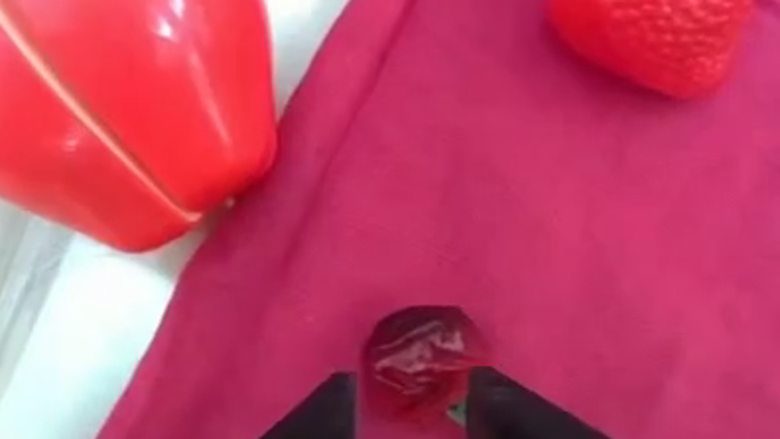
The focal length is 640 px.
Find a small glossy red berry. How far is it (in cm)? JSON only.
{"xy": [424, 353], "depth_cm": 12.1}
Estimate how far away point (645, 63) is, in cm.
12.6
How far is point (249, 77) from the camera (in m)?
0.102
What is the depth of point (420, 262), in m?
0.133
